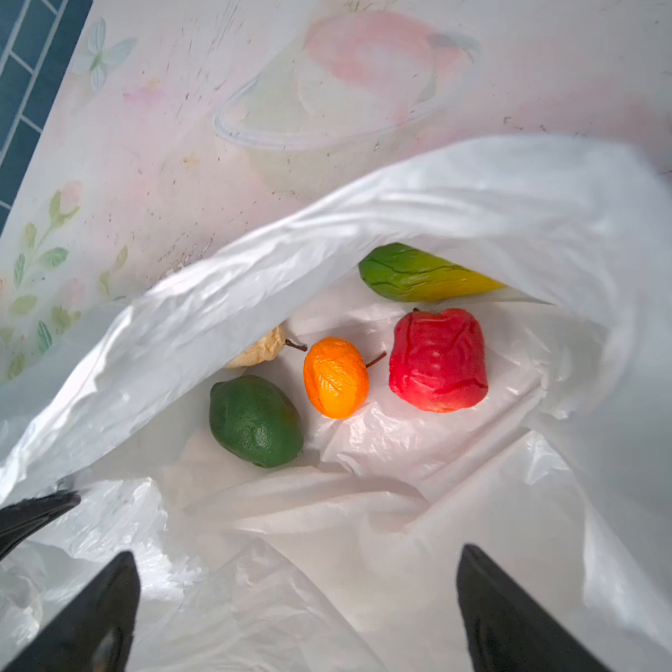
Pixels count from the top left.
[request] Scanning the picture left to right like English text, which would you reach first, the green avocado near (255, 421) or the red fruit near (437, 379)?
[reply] the green avocado
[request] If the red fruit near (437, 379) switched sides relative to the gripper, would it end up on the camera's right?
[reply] no
